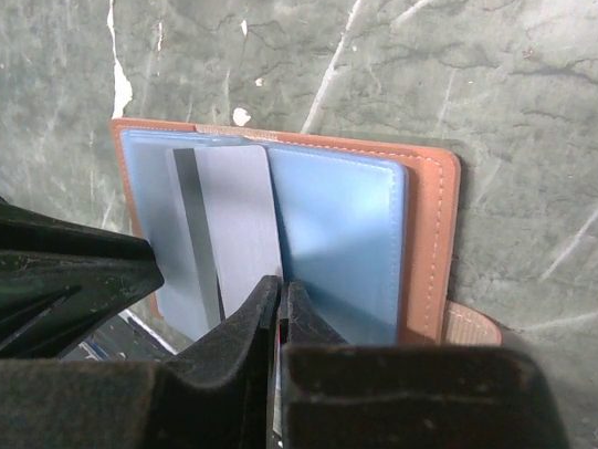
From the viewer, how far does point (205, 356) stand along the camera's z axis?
8.1 centimetres

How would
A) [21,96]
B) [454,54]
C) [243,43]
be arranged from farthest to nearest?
[21,96] > [243,43] > [454,54]

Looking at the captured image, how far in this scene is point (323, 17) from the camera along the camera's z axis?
0.397 feet

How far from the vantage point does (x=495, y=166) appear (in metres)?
0.102

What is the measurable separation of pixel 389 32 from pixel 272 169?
2.03 inches

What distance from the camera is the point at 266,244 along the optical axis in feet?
0.485

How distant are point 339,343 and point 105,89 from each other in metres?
0.180

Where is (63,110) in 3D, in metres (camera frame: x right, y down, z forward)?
(-0.134, -0.065, 0.246)

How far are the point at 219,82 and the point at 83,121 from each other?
0.118 meters

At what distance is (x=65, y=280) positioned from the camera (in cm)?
16.7

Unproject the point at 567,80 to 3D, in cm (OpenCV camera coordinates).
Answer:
(5.5, -2.9, 8.8)

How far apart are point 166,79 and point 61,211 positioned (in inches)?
6.62

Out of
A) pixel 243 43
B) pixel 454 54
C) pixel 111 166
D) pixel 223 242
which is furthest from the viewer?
pixel 111 166

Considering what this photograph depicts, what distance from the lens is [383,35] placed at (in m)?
0.111

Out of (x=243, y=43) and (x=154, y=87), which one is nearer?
(x=243, y=43)

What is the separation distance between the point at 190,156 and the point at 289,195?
47 millimetres

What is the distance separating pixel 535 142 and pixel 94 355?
316 millimetres

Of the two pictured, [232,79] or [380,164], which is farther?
[232,79]

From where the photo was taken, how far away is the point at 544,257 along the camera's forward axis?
3.93 inches

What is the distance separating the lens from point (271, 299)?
12.2 centimetres

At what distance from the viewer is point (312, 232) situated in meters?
0.134

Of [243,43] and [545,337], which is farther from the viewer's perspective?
[243,43]

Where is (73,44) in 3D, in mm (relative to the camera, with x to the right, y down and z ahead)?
(-113, -90, 218)
